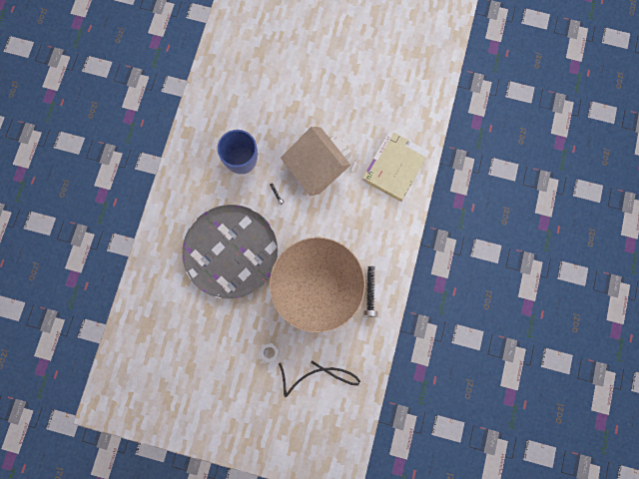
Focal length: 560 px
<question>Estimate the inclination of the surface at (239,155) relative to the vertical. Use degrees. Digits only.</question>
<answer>89</answer>
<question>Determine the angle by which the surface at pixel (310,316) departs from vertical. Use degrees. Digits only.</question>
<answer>45</answer>
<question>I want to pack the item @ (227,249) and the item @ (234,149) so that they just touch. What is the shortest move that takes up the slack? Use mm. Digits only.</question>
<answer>62</answer>
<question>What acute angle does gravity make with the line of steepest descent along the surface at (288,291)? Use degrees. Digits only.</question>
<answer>45</answer>
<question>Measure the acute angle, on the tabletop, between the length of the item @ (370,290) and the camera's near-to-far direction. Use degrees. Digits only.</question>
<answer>1</answer>
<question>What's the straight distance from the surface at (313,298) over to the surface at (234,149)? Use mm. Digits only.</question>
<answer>336</answer>
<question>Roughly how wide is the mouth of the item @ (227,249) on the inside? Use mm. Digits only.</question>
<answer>179</answer>
